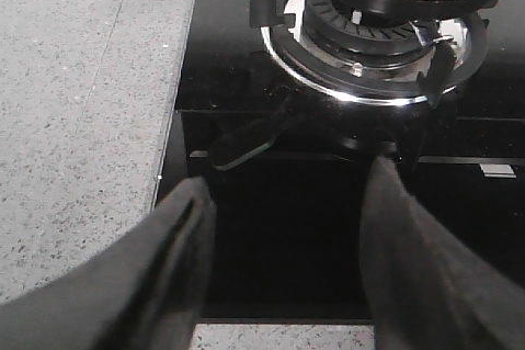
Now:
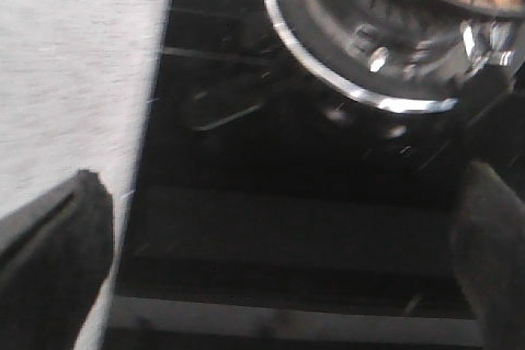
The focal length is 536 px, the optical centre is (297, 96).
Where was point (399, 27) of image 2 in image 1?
[369, 38]
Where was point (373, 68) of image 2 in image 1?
[354, 74]
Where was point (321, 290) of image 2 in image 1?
[325, 236]
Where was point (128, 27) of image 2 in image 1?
[157, 69]
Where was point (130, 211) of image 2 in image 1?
[164, 189]
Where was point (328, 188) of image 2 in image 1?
[325, 164]
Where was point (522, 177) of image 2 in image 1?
[493, 147]
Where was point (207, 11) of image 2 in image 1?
[218, 53]
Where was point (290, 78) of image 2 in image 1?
[288, 91]
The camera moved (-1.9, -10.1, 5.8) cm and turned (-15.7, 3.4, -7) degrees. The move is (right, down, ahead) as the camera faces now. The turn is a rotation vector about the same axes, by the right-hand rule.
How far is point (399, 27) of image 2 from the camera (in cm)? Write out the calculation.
Same point in image 1: (369, 38)
Lens distortion: small
With the camera's turn undone = (369, 38) rotated by (15.7, -3.4, 7) degrees = (357, -110)
Disparity in y = -110 − 27 = -137 px
Pixels from centre = -110 − 96 = -206 px
Depth = (focal length × move down − pixels from centre × move ahead) / disparity = (536 × (-10.1) − (-206) × 5.8) / (-137) = (-5413.6 − (-1194.8)) / (-137) = -4218.8 / (-137) = 30.8 cm
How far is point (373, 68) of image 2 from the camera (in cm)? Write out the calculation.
Same point in image 1: (354, 74)
Lens distortion: small
With the camera's turn undone = (354, 74) rotated by (15.7, -3.4, 7) degrees = (336, -72)
Disparity in y = -72 − 68 = -140 px
Pixels from centre = -72 − 96 = -168 px
Depth = (focal length × move down − pixels from centre × move ahead) / disparity = (536 × (-10.1) − (-168) × 5.8) / (-140) = (-5413.6 − (-974.4)) / (-140) = -4439.2 / (-140) = 31.7 cm
